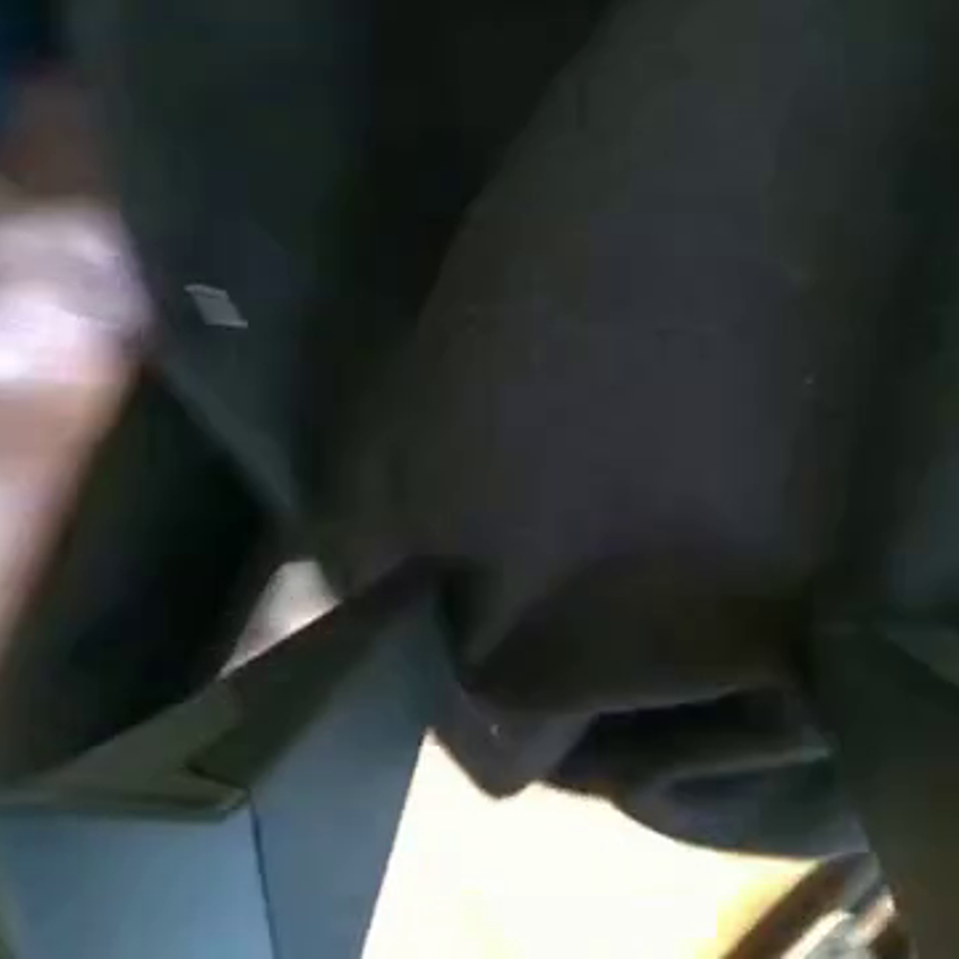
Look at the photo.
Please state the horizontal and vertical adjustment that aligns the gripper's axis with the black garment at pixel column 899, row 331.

right 1.2 inches, up 1.4 inches

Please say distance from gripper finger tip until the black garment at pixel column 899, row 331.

1.9 inches

